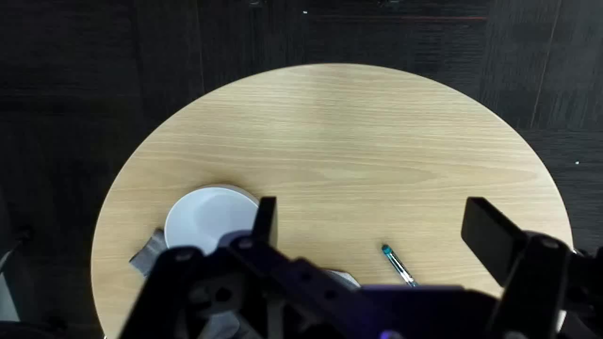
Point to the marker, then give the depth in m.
column 398, row 264, 0.64 m
